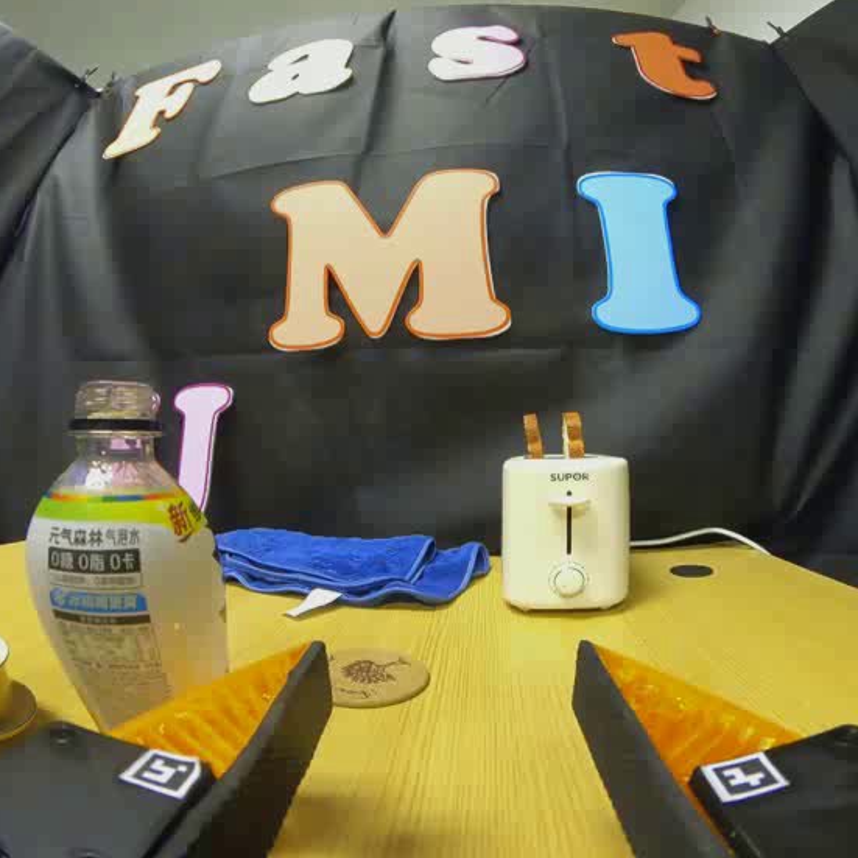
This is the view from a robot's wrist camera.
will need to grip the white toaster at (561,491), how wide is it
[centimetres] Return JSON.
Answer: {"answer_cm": 12.3}
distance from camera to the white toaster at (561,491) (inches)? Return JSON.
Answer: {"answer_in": 17.9}
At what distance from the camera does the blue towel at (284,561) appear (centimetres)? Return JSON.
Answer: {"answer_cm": 58.4}
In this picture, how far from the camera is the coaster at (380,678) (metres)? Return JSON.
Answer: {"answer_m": 0.333}
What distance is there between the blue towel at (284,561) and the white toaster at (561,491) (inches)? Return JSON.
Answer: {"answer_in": 14.4}
